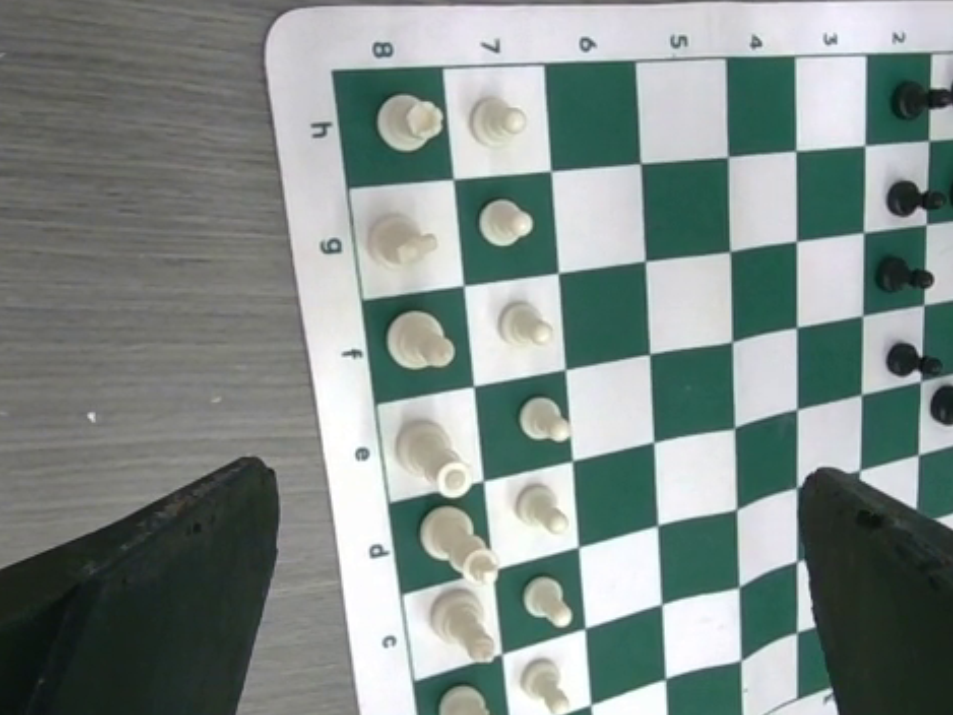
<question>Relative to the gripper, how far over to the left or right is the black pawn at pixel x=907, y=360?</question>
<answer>6.5 inches right</answer>
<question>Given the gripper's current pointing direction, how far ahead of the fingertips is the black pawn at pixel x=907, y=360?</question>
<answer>Roughly 7.2 inches</answer>
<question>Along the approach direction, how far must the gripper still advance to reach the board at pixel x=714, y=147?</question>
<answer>Roughly 8.1 inches</answer>
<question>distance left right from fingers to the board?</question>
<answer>2.6 inches right</answer>
